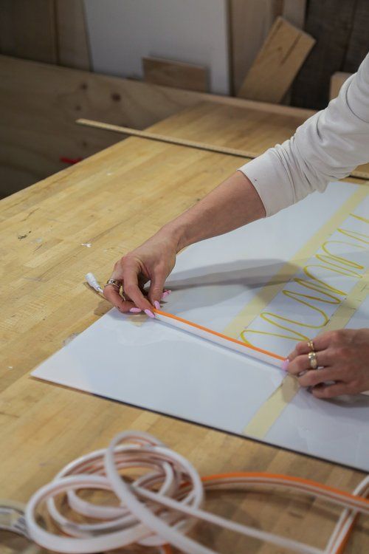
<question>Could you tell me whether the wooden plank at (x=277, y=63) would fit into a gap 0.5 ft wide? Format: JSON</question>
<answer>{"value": true}</answer>
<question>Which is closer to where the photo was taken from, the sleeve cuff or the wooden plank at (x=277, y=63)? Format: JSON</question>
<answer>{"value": "sleeve cuff"}</answer>
